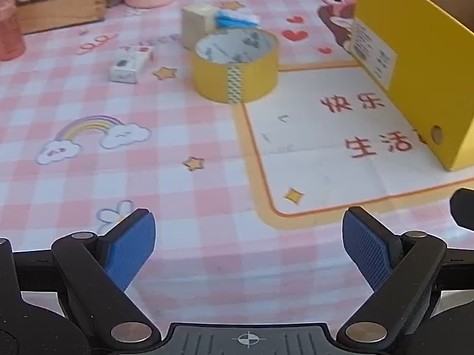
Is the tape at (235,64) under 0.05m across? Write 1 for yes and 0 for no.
0
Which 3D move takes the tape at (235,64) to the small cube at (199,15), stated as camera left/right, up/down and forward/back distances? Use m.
Left 0.042m / up 0.063m / forward 0.065m.
